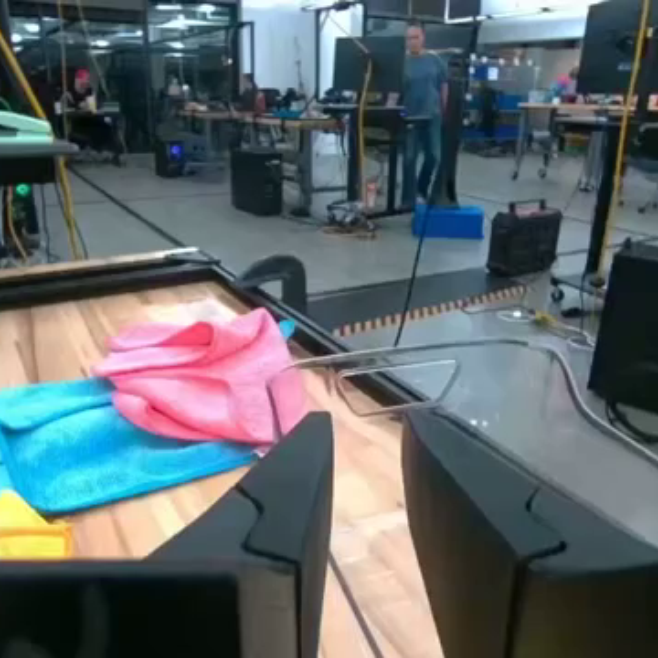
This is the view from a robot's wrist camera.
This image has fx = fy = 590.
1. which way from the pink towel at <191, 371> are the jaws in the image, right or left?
Right.
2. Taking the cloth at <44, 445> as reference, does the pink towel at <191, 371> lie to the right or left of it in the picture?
Right.
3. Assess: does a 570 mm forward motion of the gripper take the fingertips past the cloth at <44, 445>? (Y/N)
Y.
